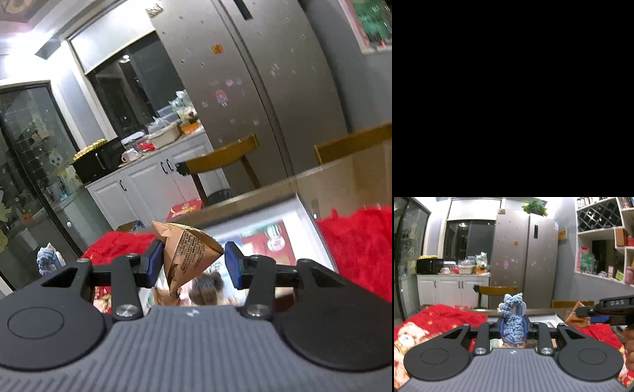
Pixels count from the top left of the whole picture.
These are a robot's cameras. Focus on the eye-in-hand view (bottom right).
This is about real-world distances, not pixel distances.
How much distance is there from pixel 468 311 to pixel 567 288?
1.313m

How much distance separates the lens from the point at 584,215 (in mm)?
969

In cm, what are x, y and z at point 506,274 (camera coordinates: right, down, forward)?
(-9.1, -22.4, 143.7)

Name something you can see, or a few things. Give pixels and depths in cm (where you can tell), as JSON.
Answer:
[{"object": "red cloth", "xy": [443, 317], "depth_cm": 42.4}, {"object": "black microwave", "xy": [430, 266], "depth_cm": 146.9}, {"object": "blue knitted toy", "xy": [513, 324], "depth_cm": 12.8}, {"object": "silver fridge", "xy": [524, 257], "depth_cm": 143.6}, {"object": "packet", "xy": [577, 318]}]

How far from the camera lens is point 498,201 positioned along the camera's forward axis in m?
1.793

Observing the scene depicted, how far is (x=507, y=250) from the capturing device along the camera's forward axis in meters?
1.357

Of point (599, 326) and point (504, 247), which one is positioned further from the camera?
point (504, 247)

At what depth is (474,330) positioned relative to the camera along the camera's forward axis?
0.298 feet

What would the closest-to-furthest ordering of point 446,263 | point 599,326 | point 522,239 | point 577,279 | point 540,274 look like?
point 599,326, point 577,279, point 522,239, point 540,274, point 446,263

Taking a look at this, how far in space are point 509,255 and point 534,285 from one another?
539 millimetres

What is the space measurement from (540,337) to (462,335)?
5.9 cm

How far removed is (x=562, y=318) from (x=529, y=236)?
1256 millimetres

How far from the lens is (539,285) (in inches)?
62.08

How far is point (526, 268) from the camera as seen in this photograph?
1.469 meters

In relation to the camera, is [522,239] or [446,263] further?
[446,263]

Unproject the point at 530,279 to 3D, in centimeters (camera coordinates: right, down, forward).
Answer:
(22.9, -16.8, 152.3)

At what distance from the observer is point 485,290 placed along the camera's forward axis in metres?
1.139

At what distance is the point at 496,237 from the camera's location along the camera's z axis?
1.287 m
